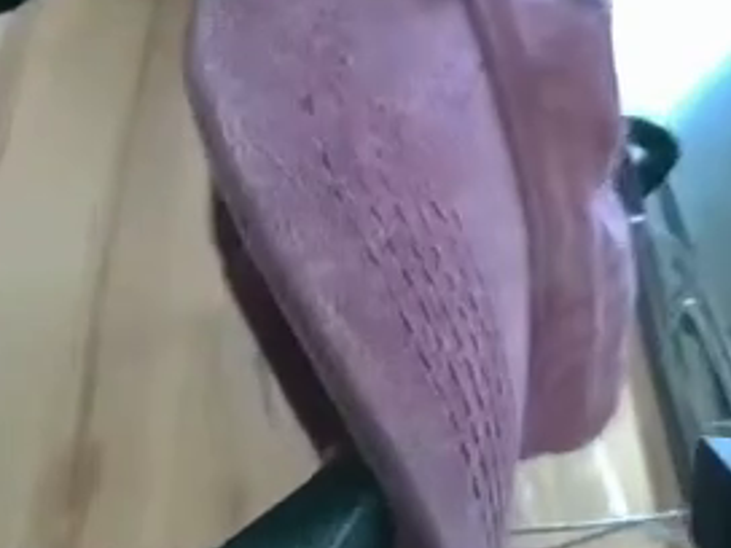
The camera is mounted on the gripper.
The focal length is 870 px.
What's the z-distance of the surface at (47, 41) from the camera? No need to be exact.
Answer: 0.51 meters
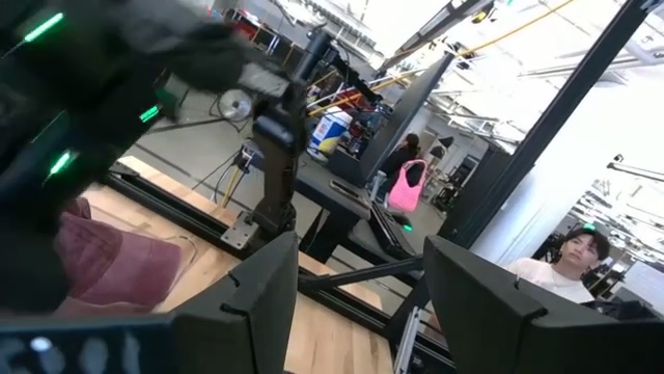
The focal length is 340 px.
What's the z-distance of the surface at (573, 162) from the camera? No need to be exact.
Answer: 3.29 meters
